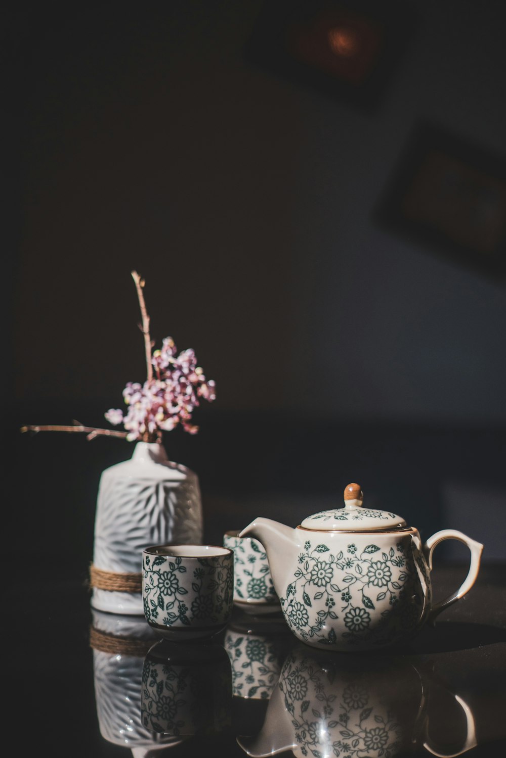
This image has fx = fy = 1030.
Query: which is nearer, the white textured vase or the white floral teapot
Result: The white floral teapot
Query: how about the ceramic teacup at (187, 589), is it farther than 60cm from the camera
Result: Yes
Query: Need depth of the teapot lid from the camera. No need to be exact.
Result: 77cm
Query: How much distance separates the camera from the point at (87, 391)? No need to be exact.
Result: 118cm
Query: I need the actual distance from the ceramic teacup at (187, 589) to the white floral teapot at (355, 574), not the on-screen one. No need to be exact.
Result: 13cm
Query: Out of the point at (16, 388) and the bare twig at (144, 324), which one is the farther away?
Result: The point at (16, 388)
Query: In this picture, how far from the camera is the flowering branch at (155, 393)? No need to be exact.
Result: 93cm
Query: So how far away from us is the point at (263, 427) in this picture? No need to be exact.
Result: 120cm
